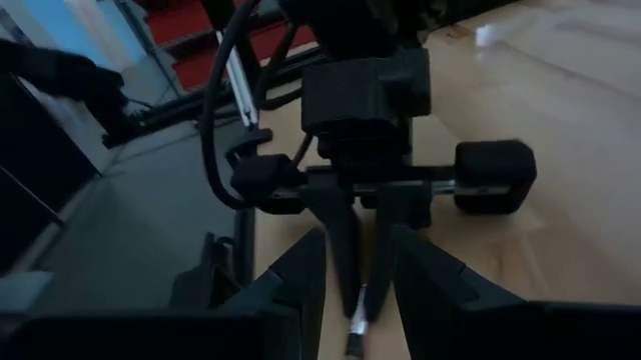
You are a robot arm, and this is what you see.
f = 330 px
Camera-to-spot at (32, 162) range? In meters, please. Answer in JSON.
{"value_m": 2.01}
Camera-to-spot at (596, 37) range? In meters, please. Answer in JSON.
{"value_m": 0.35}
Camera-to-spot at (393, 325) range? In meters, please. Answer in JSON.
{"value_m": 0.18}
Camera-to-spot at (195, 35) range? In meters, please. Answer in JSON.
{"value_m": 2.14}
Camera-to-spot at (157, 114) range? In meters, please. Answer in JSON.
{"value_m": 0.55}
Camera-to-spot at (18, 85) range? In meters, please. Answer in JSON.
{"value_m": 2.03}
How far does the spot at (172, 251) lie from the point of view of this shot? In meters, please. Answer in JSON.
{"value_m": 1.52}
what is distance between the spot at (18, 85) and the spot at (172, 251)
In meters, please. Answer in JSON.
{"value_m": 1.61}
